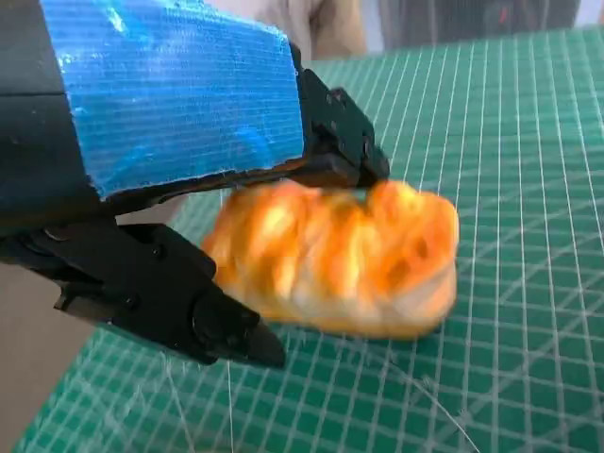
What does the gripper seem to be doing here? Grasping a bread-like item
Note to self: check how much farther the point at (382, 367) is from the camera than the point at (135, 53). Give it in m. Around 0.087 metres.
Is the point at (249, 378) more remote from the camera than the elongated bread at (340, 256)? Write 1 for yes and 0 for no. 1
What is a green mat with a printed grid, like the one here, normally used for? Protecting a surface while cutting
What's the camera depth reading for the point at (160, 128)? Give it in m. Around 0.061 metres.
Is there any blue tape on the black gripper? Yes, on the upper part
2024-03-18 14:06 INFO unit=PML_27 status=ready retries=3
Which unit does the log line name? PML_27
